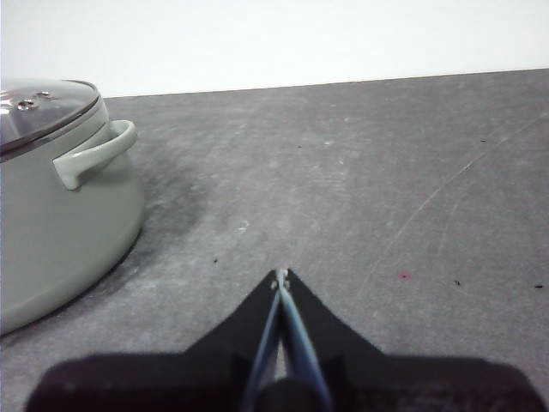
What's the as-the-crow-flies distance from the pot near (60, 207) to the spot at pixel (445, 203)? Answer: approx. 12.8 inches
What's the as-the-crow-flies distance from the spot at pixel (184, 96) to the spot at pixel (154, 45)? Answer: approx. 4.5 inches
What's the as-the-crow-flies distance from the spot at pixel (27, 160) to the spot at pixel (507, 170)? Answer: approx. 16.8 inches
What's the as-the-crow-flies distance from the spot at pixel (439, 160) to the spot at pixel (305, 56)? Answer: approx. 15.7 inches
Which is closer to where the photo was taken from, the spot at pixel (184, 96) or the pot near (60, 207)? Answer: the pot near (60, 207)
